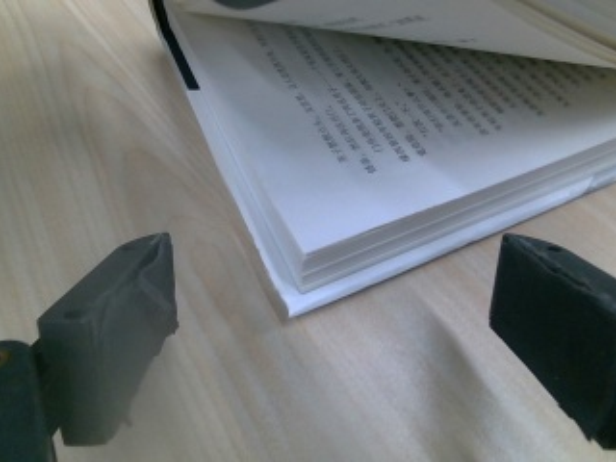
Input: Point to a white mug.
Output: Not in frame
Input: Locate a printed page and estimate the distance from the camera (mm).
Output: [389, 126], 139 millimeters
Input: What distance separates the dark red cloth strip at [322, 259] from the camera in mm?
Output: Not visible
